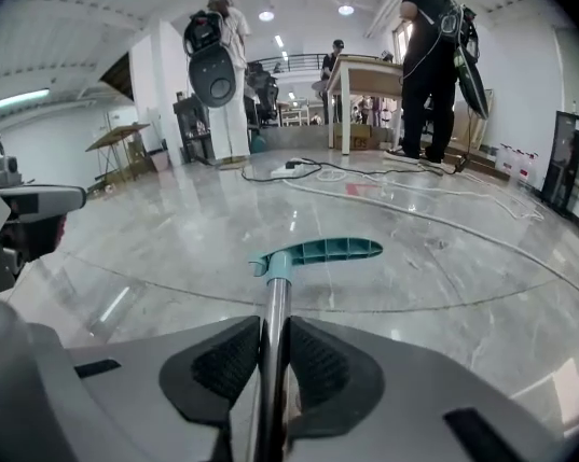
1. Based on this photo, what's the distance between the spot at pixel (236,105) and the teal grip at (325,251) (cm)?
140.7
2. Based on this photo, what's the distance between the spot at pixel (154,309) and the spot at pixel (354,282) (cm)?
25.0
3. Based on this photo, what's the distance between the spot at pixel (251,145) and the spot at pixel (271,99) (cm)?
140.7
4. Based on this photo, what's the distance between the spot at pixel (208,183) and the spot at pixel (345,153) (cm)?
112.4
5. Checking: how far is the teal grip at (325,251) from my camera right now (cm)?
16.3
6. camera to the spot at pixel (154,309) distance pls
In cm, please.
15.0
